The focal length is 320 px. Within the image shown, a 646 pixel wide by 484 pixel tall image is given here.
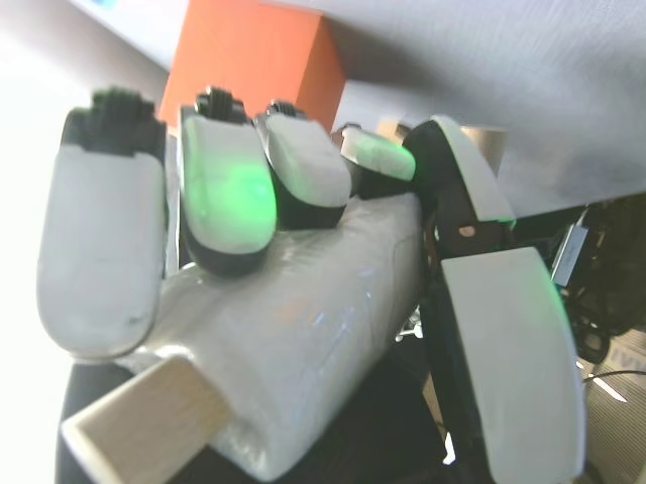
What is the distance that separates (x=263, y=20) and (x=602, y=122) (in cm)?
24.7

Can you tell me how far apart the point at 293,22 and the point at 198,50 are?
0.07 meters

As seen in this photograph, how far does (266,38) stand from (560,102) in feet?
0.67

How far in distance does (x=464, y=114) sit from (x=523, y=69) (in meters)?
0.09

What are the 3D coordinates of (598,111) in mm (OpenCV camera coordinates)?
(186, -101, 206)

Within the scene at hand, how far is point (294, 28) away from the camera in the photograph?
204mm

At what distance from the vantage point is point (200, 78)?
8.53 inches

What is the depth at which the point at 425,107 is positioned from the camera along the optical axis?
29.3cm

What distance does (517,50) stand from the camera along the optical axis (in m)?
0.17

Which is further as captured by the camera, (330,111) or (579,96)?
(330,111)

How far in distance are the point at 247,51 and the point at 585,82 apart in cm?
21.2

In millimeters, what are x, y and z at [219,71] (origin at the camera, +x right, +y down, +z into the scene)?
(-72, -129, 214)

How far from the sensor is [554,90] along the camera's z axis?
0.653ft

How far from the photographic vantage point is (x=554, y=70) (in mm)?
180

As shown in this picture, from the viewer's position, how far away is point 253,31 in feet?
0.68

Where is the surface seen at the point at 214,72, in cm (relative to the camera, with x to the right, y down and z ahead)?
(-7.5, -12.8, 21.5)

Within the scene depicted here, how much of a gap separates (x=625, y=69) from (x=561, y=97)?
0.04m

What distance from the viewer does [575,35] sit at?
0.15 meters

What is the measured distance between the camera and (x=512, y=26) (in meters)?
0.16
